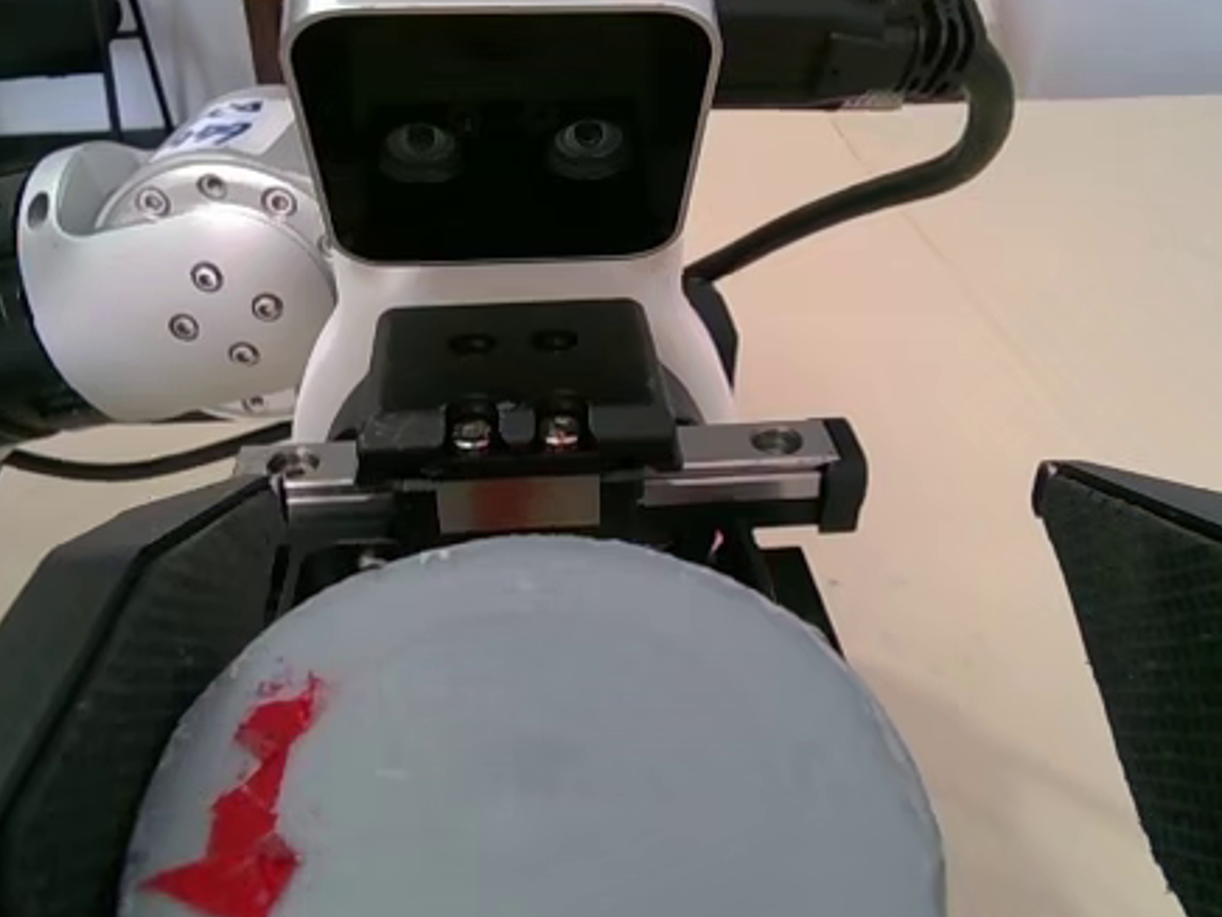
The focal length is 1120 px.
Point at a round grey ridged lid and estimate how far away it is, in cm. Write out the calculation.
Location: (609, 831)
Opposite edges: (144, 810), (929, 810)
Apparent span = 929 - 144 = 785 px
Real span ≈ 4.9 cm
Distance from the camera = focal length * real span / apparent span = 1120 * 4.9 / 785 = 7.0 cm
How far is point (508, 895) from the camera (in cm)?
6.4
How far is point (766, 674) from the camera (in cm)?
7.6
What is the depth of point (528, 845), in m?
0.066
